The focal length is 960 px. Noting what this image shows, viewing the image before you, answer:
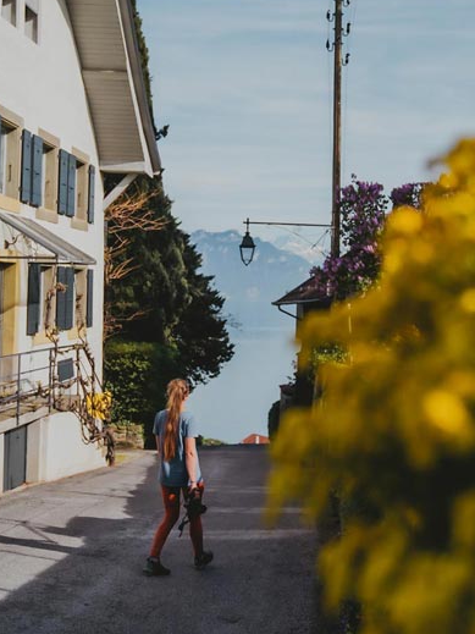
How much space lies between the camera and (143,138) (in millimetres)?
22381

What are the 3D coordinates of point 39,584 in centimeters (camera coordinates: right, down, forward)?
(-178, 240, 865)

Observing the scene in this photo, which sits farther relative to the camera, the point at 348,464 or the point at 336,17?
the point at 336,17

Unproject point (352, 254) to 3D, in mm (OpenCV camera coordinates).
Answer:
(1392, -755, 11626)

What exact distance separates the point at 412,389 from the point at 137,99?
68.8ft

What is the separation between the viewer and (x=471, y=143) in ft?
6.61

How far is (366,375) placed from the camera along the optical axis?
1770mm

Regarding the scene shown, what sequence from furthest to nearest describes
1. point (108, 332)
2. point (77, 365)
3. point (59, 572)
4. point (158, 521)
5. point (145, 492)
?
point (108, 332) → point (77, 365) → point (145, 492) → point (158, 521) → point (59, 572)

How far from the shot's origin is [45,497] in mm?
14191

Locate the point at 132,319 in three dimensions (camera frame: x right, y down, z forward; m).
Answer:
(-3.30, 0.08, 30.18)

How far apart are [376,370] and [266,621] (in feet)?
21.0

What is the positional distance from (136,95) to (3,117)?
5996 mm

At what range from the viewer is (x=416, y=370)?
1.51 metres

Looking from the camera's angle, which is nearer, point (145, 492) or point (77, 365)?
point (145, 492)

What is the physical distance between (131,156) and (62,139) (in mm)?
3069

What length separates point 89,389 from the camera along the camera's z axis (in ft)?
72.7

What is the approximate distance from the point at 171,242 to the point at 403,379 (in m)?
29.8

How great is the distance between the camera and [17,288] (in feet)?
55.3

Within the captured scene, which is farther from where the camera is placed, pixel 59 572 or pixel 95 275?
pixel 95 275

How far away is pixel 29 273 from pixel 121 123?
580 centimetres

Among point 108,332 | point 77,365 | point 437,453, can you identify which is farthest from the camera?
point 108,332

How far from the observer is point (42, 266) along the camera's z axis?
19326 millimetres

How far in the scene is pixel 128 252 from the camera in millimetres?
30575
